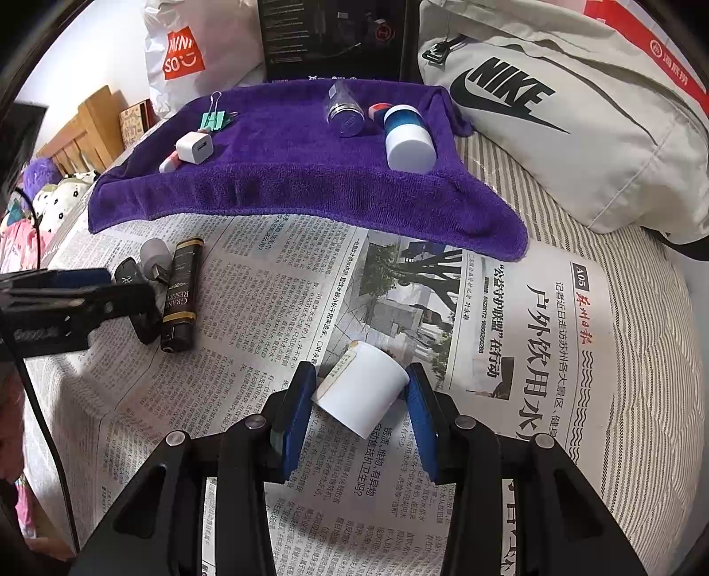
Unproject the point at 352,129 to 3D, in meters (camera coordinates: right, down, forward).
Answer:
(-0.007, -0.154, 0.208)

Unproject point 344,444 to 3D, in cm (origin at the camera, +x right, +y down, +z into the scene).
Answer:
(-0.7, 6.1, 10.5)

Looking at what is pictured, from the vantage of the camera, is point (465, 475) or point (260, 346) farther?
point (260, 346)

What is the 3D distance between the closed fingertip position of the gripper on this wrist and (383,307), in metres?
0.036

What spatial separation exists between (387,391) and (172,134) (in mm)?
364

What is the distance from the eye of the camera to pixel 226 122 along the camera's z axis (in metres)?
0.242

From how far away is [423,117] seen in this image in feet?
0.727

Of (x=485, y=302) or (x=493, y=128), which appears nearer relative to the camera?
(x=485, y=302)

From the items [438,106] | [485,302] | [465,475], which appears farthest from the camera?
[438,106]

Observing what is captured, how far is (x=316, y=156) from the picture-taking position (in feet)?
0.653

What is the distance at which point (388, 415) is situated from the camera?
0.112 metres

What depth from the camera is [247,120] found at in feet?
0.811

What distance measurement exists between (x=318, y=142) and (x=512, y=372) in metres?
0.230

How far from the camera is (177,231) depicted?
0.554 ft

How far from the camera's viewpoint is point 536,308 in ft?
0.439

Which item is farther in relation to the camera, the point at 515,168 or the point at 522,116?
the point at 515,168

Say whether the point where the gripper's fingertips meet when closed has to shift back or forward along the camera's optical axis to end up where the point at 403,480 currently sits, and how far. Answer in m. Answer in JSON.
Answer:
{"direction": "back", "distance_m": 0.034}

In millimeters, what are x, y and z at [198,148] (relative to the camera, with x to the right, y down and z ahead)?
(-152, -145, 194)

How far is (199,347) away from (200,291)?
3.6 centimetres

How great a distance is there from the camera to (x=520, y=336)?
0.127 meters

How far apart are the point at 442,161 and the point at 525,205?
9.0 cm

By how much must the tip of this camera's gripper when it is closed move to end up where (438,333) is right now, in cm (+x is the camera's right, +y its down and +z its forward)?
(3.8, -2.1, 0.2)

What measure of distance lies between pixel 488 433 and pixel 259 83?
19.40 inches

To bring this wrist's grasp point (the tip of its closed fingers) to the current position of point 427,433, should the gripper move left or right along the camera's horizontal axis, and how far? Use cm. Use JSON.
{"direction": "right", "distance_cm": 2.0}

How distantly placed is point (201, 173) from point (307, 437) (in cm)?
17.3

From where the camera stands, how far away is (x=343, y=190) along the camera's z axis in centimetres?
14.7

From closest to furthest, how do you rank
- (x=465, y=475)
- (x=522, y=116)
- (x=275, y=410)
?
1. (x=465, y=475)
2. (x=275, y=410)
3. (x=522, y=116)
